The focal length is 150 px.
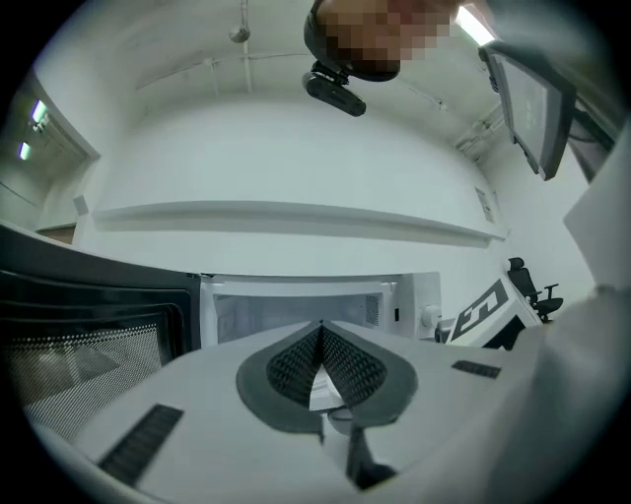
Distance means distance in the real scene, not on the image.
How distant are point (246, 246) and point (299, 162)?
64.9cm

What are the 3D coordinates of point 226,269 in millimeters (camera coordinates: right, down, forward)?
(-557, 105, 832)

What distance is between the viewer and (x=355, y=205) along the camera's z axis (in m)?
0.91

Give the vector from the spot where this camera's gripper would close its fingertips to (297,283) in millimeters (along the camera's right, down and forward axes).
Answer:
(-37, -5, 110)

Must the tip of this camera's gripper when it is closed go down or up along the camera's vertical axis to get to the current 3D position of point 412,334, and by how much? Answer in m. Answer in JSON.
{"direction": "down", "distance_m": 0.085}

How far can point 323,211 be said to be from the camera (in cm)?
93.8

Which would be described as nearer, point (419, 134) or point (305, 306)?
point (305, 306)

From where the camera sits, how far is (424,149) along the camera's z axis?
1229mm

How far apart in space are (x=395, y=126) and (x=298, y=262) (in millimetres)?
1776

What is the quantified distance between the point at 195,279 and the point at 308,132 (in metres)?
1.28

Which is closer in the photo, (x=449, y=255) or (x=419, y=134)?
(x=449, y=255)

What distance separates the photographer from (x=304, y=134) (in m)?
0.97

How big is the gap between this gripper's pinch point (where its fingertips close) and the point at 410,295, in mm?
190

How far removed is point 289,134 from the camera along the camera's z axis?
3.109 feet

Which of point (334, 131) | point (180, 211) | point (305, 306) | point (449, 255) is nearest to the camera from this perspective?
point (305, 306)

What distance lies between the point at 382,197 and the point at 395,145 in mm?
718

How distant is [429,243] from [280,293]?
1392 mm

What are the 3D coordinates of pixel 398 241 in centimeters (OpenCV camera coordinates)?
(63.6, -8.2, 106.8)

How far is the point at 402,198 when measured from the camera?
3.259 ft

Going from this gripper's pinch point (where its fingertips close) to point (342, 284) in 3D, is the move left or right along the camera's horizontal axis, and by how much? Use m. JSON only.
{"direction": "right", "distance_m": 0.033}

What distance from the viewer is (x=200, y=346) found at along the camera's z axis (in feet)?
0.53

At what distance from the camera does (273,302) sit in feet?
1.43

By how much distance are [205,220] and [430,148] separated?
2.34m

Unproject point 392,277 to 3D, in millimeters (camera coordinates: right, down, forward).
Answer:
(138, 45, 250)

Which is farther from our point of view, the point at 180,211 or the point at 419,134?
the point at 419,134

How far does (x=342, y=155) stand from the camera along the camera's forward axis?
0.98m

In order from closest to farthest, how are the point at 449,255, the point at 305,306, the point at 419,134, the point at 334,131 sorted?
1. the point at 305,306
2. the point at 334,131
3. the point at 449,255
4. the point at 419,134
